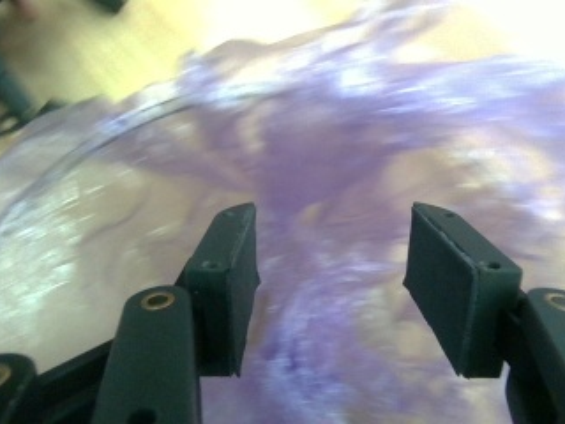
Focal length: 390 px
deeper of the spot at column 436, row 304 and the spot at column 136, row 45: spot at column 136, row 45
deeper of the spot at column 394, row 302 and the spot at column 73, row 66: spot at column 73, row 66
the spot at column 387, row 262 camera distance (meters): 0.232
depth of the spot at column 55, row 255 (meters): 0.250
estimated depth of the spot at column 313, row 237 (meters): 0.237
